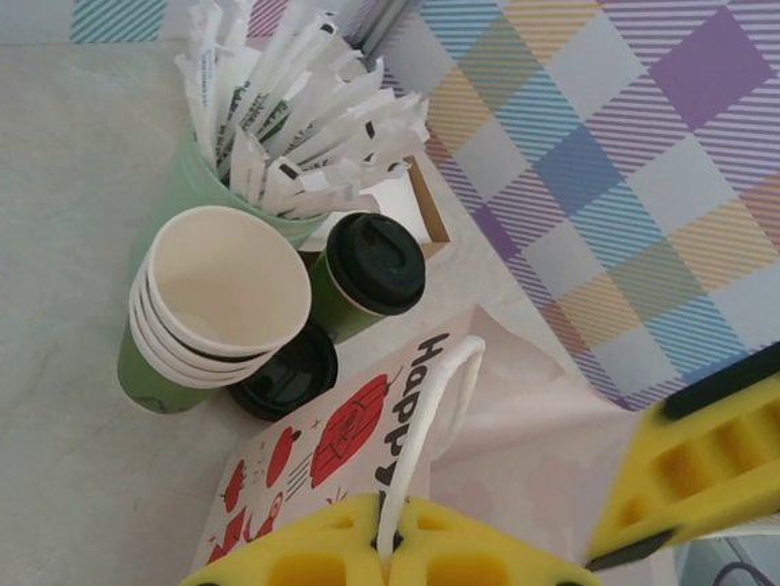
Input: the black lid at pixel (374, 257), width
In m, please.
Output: About 0.086 m
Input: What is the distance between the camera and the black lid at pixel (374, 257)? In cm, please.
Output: About 40.2 cm
